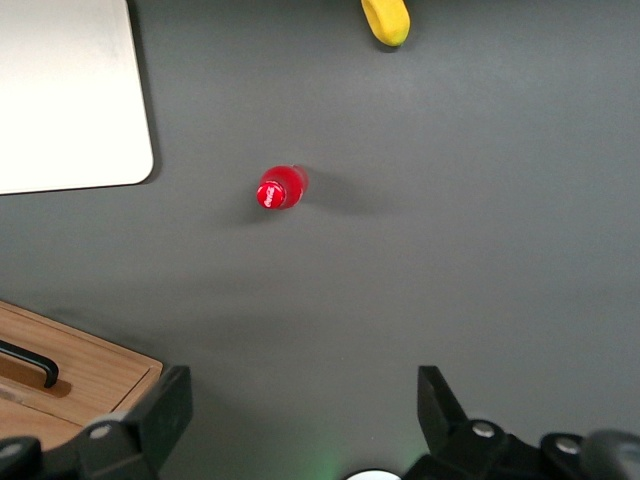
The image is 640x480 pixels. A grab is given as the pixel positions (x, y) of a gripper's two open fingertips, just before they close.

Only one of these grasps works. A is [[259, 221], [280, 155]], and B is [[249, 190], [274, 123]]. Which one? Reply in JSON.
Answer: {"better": "A", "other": "slips"}

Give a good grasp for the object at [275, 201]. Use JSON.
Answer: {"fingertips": [[255, 172], [300, 203]]}

